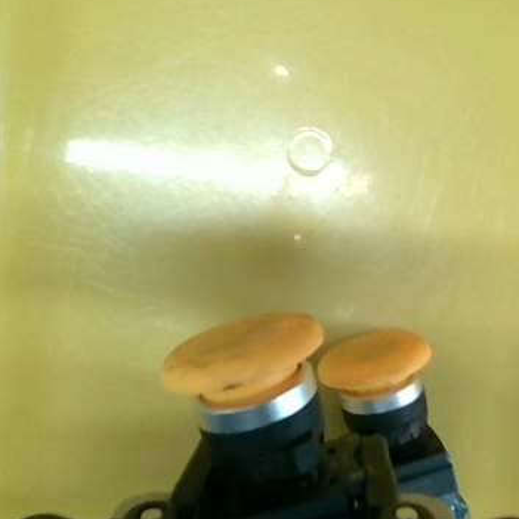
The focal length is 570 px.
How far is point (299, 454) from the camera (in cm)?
13.8
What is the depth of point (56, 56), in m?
0.190
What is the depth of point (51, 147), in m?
0.192
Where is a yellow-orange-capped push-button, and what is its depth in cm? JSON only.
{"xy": [238, 364], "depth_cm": 13.7}
